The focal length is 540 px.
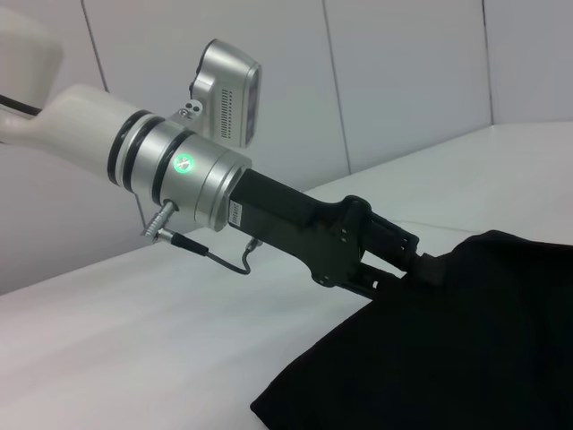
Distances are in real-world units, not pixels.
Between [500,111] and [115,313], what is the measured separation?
3.116 feet

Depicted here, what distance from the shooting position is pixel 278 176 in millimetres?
972

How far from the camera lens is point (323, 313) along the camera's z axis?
47.0 centimetres

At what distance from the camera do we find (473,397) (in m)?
0.32

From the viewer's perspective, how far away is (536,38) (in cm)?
107.1

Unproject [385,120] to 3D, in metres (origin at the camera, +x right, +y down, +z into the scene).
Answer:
(0.183, -0.188, 1.067)

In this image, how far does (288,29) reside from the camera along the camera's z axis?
0.93 m

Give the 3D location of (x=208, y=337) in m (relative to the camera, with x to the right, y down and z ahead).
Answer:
(-0.073, 0.106, 0.474)

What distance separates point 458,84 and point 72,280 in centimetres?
84.9

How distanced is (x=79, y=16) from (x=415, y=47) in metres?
0.62

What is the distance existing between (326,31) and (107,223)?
0.50 m

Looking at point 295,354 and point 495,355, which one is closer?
point 495,355

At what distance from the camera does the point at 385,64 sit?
1.04 meters

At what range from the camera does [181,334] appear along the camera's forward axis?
489 mm

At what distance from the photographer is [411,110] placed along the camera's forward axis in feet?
3.59

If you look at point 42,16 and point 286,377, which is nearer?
point 286,377
